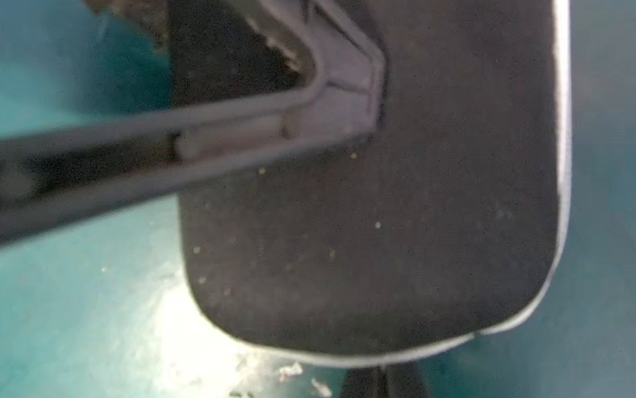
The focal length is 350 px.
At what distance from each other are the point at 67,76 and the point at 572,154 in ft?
0.493

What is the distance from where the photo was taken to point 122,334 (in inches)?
4.47

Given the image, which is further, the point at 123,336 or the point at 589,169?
the point at 123,336

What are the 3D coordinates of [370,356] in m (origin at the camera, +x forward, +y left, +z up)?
(0.087, -0.013, -0.034)

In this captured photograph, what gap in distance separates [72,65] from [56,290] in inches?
2.36

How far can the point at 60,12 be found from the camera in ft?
0.364

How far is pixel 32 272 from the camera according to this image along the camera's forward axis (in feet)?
0.381

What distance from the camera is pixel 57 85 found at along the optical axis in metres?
0.112

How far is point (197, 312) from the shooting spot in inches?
4.33

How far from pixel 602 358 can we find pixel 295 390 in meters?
0.088

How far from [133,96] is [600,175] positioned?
13.9 centimetres

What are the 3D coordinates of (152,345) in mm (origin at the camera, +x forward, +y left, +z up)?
(112, 44, -37)

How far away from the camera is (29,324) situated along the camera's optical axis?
0.117 m

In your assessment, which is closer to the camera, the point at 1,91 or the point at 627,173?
the point at 627,173

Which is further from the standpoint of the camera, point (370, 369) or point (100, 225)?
point (100, 225)

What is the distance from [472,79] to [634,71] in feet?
0.205

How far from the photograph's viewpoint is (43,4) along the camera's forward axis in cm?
11.1

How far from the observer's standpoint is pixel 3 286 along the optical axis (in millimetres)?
118

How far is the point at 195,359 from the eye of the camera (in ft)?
0.364

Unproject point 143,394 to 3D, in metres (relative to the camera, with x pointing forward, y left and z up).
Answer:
(0.114, 0.047, -0.049)

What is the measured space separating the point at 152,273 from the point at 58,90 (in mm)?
57
